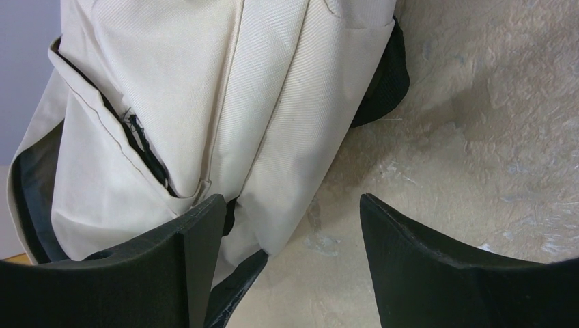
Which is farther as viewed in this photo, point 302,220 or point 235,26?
point 302,220

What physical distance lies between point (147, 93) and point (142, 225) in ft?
0.507

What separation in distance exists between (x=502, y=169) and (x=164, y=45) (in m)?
0.187

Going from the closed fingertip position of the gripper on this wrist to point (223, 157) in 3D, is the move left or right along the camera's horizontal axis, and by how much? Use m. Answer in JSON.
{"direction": "left", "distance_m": 0.044}

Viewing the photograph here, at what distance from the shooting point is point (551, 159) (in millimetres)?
136

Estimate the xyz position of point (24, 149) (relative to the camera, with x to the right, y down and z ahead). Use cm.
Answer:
(-28.0, -2.0, 30.4)

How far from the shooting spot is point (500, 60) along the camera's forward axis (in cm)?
14.0

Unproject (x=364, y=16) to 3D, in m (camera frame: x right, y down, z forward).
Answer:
(0.029, -0.063, 0.122)

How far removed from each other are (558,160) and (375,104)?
3.41 inches

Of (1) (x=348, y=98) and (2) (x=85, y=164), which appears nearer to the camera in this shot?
(1) (x=348, y=98)

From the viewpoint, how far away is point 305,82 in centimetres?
13.5

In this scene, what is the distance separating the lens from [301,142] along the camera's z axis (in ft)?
0.495

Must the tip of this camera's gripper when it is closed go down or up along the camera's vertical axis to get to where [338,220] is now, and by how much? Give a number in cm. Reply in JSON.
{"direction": "down", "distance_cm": 2.3}

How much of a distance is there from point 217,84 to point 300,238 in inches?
5.65

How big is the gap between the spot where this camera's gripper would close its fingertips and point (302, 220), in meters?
0.097

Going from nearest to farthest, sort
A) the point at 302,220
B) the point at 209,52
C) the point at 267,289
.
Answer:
the point at 209,52 → the point at 302,220 → the point at 267,289

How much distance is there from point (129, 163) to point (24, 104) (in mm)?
586

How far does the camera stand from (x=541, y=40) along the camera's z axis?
130 millimetres

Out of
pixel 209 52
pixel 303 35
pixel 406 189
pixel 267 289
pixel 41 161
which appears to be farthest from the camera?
pixel 41 161

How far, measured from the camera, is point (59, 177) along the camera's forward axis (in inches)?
12.33

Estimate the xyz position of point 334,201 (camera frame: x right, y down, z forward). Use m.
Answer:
(0.029, 0.024, 0.218)

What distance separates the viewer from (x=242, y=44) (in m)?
0.143

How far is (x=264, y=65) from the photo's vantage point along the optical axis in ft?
0.461

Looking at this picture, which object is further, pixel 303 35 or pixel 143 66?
pixel 143 66

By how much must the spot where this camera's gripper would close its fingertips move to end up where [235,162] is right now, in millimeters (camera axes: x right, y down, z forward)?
(-37, -19, 42)

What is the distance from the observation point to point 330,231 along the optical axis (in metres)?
0.226

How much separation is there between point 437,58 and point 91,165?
1.066 feet
